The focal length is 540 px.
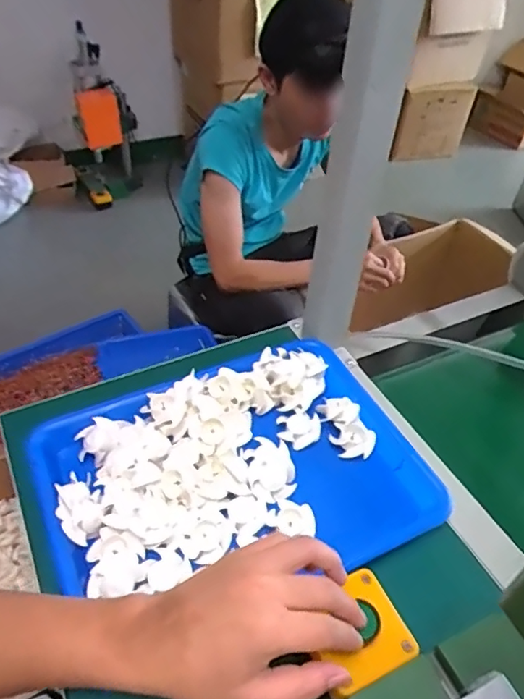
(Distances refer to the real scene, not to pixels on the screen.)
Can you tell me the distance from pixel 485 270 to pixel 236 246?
757mm

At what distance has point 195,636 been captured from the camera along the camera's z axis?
1.048 ft

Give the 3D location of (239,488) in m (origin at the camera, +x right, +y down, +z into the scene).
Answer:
(-0.020, 0.126, 0.488)

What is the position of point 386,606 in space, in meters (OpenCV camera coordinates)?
(0.092, 0.190, 0.396)

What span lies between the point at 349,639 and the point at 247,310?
0.986 m

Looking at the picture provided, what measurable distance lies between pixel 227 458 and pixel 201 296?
3.025 ft

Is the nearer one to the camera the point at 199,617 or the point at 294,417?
the point at 199,617

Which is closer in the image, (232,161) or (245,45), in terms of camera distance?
(232,161)

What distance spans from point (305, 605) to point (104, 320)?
1.342 meters

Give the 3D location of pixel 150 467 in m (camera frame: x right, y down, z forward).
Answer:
(-0.104, 0.109, 0.496)

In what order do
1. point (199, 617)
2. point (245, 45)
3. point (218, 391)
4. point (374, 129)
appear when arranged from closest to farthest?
point (199, 617)
point (374, 129)
point (218, 391)
point (245, 45)

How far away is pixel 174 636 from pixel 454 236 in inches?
53.53

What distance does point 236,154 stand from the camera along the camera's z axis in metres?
1.147

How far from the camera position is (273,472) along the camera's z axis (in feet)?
1.636

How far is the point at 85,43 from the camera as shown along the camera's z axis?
1.826 meters

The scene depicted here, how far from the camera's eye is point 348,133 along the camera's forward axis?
19.06 inches

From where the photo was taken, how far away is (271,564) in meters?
0.351

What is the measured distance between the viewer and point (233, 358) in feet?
1.988

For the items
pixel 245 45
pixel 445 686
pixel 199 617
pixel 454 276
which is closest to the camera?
pixel 199 617

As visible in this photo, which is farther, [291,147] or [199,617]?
[291,147]

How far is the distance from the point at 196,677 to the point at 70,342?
4.418 feet

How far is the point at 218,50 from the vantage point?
2.160 meters

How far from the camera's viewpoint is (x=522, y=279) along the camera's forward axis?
897 millimetres
